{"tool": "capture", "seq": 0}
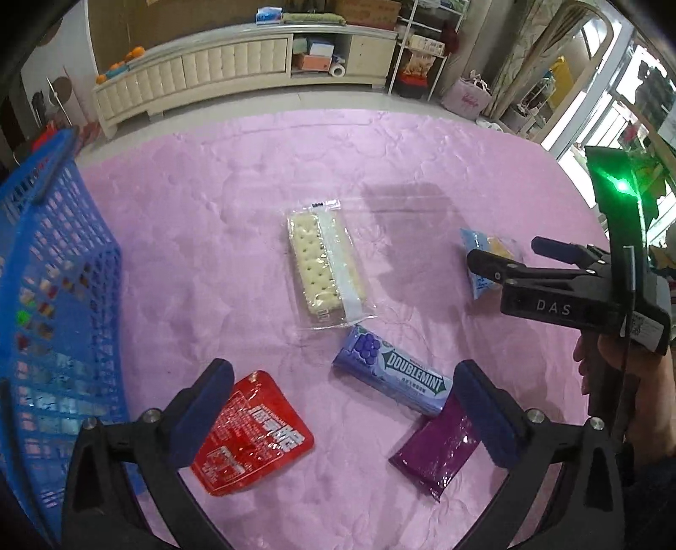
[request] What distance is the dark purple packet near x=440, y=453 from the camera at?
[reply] 14.2 centimeters.
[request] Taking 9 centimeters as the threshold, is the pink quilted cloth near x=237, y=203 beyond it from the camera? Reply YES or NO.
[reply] YES.
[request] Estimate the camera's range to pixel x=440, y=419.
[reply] 15.1 centimeters.
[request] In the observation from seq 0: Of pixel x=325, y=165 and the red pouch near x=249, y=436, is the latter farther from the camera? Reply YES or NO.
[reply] NO.
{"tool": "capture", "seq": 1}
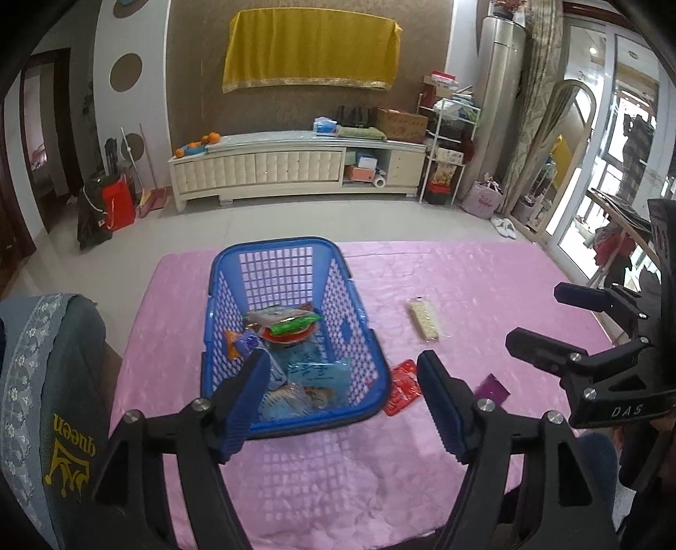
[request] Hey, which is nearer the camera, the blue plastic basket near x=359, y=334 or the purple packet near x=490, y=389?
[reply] The blue plastic basket.
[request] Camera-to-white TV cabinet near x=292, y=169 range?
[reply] 145.4 centimeters.
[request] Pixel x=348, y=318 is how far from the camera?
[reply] 31.6 centimeters.
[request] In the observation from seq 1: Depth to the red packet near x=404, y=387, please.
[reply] 33.8 centimeters.
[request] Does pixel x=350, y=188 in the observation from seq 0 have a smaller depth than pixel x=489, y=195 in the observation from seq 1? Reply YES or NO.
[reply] YES.
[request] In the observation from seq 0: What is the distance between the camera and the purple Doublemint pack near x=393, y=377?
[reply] 15.1 centimeters.
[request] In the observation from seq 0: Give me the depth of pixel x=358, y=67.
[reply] 106.3 centimeters.
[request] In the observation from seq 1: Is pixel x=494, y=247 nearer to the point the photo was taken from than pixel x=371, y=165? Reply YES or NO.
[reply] YES.
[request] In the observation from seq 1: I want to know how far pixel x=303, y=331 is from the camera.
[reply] 31.0 centimeters.
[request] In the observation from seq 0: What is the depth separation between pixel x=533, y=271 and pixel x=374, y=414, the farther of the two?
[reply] 3.1 centimeters.
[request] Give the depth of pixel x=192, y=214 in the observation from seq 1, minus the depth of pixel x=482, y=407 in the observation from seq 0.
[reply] 132.1 centimeters.
